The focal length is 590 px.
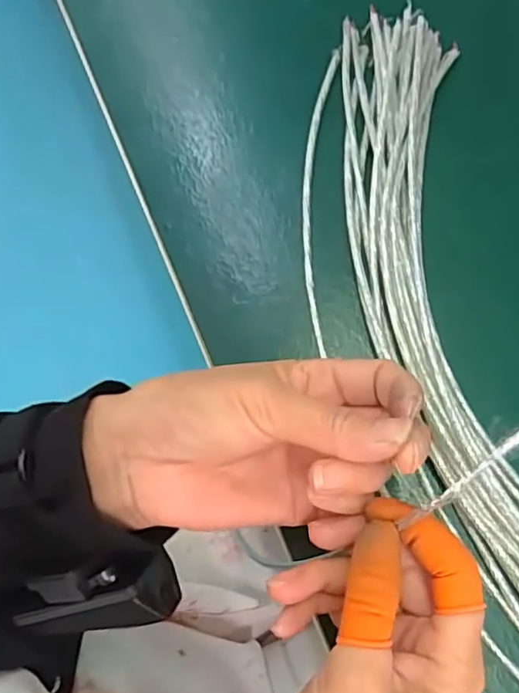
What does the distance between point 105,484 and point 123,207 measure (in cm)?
197.6

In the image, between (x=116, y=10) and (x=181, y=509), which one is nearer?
(x=181, y=509)

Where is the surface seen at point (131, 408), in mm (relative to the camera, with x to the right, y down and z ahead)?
(-46, 26, 232)

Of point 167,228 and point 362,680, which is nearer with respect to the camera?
point 362,680

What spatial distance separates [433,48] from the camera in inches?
15.30

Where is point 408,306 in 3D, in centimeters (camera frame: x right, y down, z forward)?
(8.2, -1.9, 31.9)

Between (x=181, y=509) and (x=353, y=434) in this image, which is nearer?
(x=353, y=434)

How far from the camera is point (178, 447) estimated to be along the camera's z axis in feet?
0.736

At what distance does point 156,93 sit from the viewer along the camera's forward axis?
415mm

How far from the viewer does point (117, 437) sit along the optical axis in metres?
0.233

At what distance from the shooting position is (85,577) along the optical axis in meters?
0.255

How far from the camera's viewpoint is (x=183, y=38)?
437mm

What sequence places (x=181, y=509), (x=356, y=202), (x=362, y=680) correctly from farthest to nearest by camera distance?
(x=356, y=202), (x=181, y=509), (x=362, y=680)

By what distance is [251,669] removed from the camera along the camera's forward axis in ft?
1.441

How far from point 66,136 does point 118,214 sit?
240 millimetres

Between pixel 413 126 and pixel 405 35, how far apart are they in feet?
0.200

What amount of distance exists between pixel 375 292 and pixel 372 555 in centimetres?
17.0

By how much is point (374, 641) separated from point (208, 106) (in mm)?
333

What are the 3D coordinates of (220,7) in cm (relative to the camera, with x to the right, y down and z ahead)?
(-1.7, -21.1, 44.4)

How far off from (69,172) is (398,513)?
2076 millimetres

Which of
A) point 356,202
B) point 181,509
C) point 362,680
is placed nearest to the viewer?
point 362,680

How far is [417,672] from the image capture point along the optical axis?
19.0 centimetres

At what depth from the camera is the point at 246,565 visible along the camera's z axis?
499 millimetres
